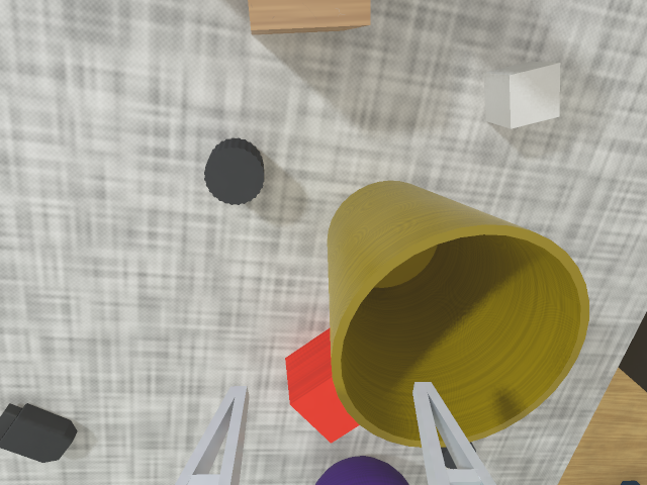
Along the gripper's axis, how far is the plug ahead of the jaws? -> The plug: 56 mm.
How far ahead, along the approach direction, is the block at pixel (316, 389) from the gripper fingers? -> That'd be 60 mm.
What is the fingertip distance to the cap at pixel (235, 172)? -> About 103 mm from the cap at pixel (235, 172).
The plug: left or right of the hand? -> Easy: left.
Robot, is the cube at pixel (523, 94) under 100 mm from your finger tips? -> No
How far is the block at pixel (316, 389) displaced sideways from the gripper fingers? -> 4 mm to the left.
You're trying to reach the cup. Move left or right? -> Pretty sure it's right.
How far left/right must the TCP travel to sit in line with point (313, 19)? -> I'd say 4 mm to the left.
